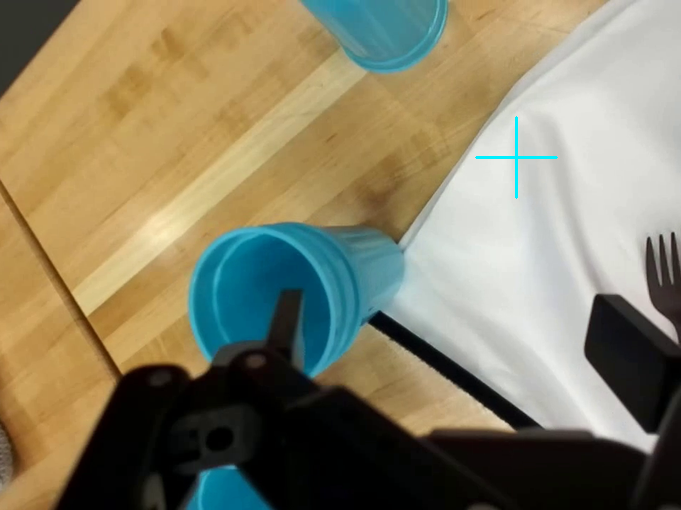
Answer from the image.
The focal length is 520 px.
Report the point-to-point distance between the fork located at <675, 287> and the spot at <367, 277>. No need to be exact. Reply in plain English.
19 centimetres
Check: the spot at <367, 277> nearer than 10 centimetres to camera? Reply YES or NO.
NO
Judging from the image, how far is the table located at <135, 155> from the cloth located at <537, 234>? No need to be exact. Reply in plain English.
approx 31 centimetres
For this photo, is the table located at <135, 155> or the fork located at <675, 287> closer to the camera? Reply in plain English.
The fork, it seems.
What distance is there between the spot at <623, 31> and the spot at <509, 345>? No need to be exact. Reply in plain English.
I'd say 20 centimetres.
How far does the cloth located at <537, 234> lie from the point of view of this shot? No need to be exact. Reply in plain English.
It's about 32 centimetres away.
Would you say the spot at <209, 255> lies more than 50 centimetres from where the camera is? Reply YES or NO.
NO
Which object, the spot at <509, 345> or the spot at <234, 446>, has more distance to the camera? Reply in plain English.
The spot at <509, 345> is further.
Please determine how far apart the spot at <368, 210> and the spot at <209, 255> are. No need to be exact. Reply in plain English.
About 15 centimetres.
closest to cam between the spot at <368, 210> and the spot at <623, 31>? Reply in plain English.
Closer: the spot at <623, 31>
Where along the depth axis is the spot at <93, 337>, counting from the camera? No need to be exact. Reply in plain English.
I'd say 46 centimetres.
